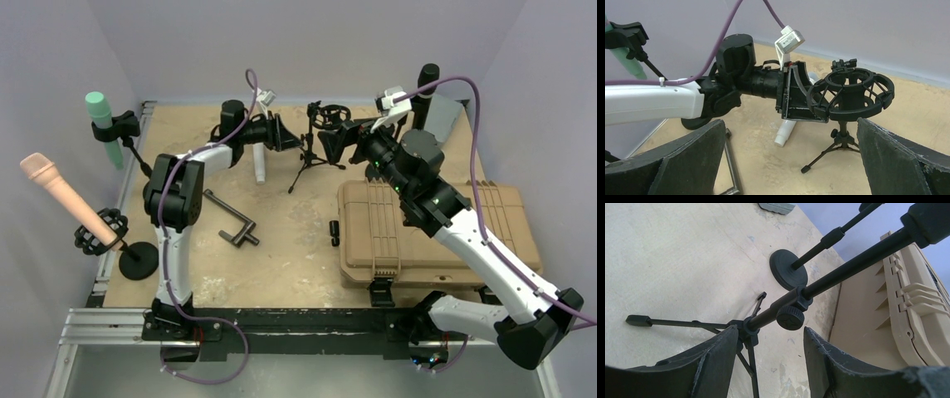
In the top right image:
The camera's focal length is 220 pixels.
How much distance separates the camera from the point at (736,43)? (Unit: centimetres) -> 39.6 centimetres
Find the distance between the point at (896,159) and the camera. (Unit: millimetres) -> 93 millimetres
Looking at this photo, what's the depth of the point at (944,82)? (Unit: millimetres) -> 548 millimetres
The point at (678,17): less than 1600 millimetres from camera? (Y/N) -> Y
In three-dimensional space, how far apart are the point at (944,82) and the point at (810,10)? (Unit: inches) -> 16.4 inches
